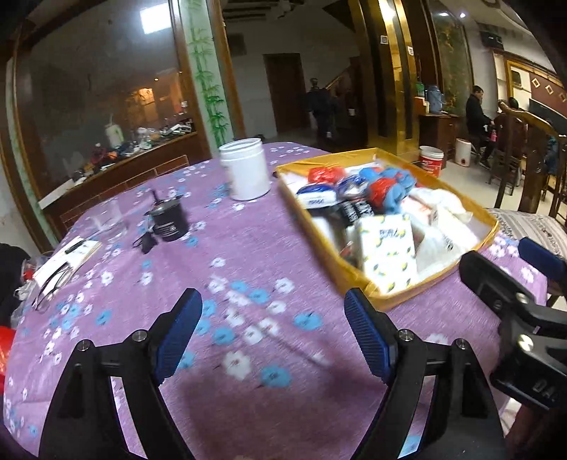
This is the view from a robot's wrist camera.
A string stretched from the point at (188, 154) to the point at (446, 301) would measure 133 centimetres.
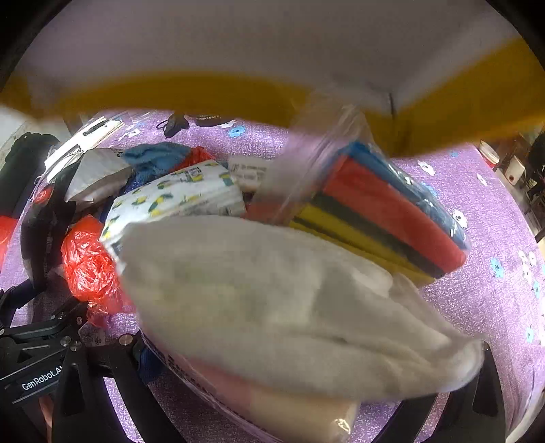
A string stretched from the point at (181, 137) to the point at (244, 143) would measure 9 centimetres.
